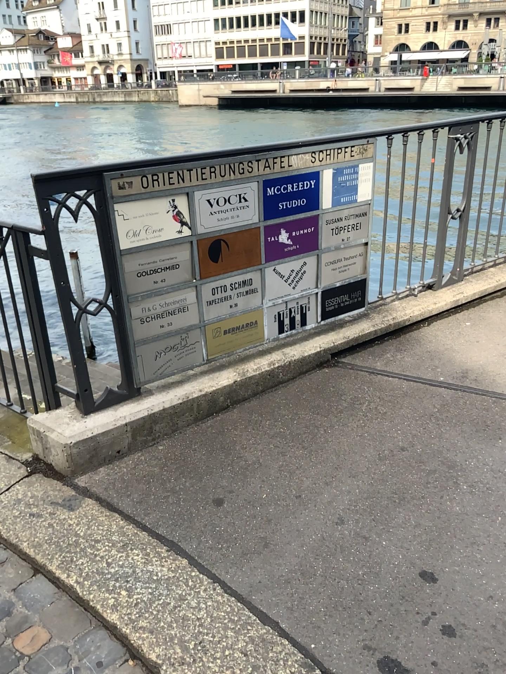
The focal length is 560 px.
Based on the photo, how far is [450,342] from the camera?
124 inches

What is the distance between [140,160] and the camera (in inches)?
86.4

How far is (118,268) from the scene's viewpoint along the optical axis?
2250 mm

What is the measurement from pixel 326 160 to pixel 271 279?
62cm

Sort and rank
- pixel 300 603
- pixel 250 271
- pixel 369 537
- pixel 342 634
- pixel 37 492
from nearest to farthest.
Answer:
pixel 342 634, pixel 300 603, pixel 369 537, pixel 37 492, pixel 250 271

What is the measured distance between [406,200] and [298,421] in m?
1.42

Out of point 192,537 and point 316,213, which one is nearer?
point 192,537

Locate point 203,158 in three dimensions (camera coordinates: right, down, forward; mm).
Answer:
(-202, -710, 2326)

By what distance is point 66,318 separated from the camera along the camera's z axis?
2.19 meters

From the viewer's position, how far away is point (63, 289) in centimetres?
215

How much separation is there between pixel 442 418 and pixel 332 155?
1324 mm

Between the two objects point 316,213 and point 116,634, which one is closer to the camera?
point 116,634

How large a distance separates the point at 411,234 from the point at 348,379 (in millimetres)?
978

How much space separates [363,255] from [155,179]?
1.29 m

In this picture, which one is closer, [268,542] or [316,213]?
[268,542]

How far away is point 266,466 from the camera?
7.62 ft

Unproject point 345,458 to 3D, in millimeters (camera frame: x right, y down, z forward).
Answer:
(385, 530, 2322)

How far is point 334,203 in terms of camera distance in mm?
2771

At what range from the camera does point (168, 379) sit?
2.56m

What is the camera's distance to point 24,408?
2.71 metres

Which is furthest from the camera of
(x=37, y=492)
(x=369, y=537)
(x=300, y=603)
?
(x=37, y=492)

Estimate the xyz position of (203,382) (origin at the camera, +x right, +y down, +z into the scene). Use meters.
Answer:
(-0.23, 0.25, 2.67)

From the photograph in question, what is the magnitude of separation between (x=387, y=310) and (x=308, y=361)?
0.65 metres
